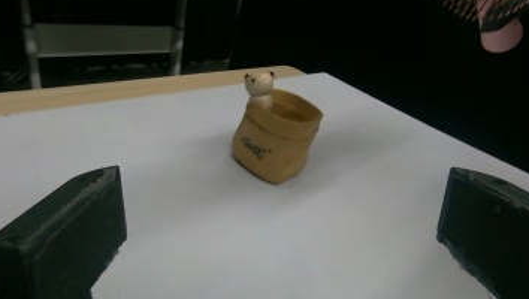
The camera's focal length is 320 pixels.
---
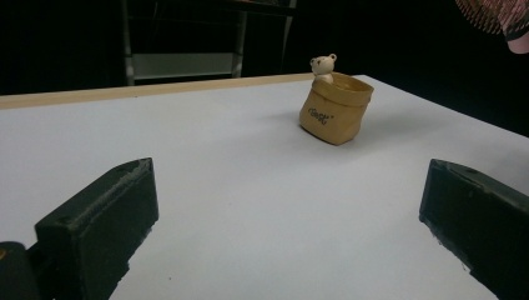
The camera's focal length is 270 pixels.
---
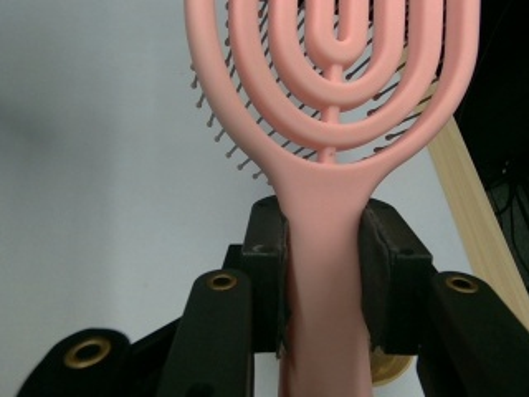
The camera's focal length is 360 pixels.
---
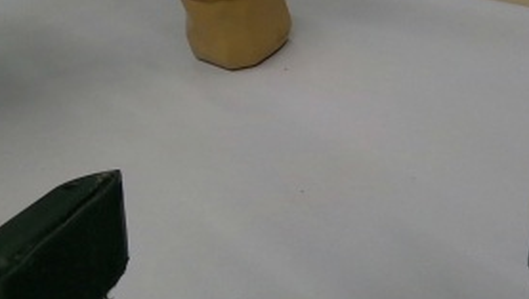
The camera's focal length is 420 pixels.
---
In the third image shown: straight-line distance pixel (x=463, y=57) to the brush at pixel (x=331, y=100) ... 3.7 cm
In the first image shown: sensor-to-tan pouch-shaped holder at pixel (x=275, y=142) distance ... 31.7 cm
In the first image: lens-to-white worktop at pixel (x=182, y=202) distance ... 28.6 cm
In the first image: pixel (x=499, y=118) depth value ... 119.7 cm
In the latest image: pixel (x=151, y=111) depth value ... 29.9 cm
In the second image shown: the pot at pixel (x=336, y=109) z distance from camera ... 33.8 cm
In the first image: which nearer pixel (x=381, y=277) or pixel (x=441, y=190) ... pixel (x=381, y=277)
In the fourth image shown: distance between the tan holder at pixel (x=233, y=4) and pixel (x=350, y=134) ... 12.4 cm
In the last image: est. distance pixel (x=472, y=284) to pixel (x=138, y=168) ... 19.1 cm
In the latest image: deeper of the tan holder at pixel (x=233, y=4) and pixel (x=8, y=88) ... pixel (x=8, y=88)
